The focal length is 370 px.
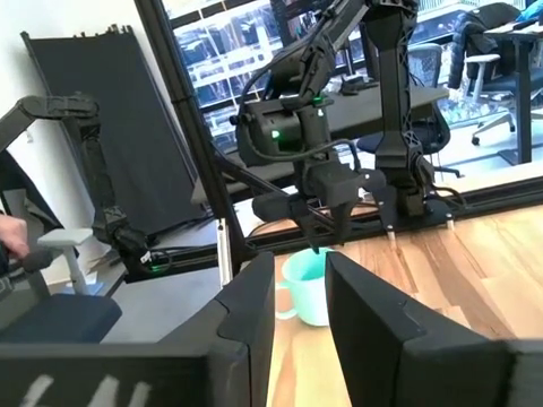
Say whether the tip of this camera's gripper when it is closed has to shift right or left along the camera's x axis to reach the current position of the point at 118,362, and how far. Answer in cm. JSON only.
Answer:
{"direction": "left", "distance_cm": 2.5}

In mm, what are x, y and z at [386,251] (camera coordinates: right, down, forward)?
(211, 89, 675)

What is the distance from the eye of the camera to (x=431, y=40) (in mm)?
3320

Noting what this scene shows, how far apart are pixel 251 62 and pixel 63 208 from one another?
6.967 feet

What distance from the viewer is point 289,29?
133.4cm

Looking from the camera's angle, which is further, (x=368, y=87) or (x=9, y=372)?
(x=368, y=87)

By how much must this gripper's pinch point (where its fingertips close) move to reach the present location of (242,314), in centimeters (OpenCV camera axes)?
(-1.5, 0.1, -4.2)

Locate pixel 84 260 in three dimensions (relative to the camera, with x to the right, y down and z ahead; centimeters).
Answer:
(-170.1, 52.0, 331.1)

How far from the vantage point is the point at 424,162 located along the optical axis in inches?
26.38

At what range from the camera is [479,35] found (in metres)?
2.95

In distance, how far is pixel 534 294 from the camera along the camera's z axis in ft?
1.60

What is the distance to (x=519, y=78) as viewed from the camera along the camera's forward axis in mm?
2428

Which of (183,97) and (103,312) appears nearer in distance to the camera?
(183,97)

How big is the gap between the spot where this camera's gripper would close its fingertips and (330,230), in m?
0.43

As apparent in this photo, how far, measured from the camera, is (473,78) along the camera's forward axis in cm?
309.9

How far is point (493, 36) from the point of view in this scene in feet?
8.62

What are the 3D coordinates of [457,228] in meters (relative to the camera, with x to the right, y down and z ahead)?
(0.342, 0.047, 0.674)

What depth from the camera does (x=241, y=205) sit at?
110.4 cm

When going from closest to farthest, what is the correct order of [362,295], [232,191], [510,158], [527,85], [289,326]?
[362,295] < [289,326] < [232,191] < [527,85] < [510,158]

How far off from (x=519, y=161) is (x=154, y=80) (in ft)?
10.23

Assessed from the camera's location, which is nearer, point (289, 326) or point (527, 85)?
point (289, 326)

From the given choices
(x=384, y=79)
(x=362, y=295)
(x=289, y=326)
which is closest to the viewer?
(x=362, y=295)

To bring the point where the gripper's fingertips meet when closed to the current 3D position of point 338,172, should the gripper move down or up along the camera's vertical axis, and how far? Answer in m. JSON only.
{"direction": "up", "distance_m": 0.059}

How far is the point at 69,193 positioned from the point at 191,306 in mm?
1674

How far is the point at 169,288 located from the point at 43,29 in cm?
246.5

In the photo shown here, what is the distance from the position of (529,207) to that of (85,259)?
11.378 feet

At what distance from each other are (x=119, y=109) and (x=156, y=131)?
37.1 centimetres
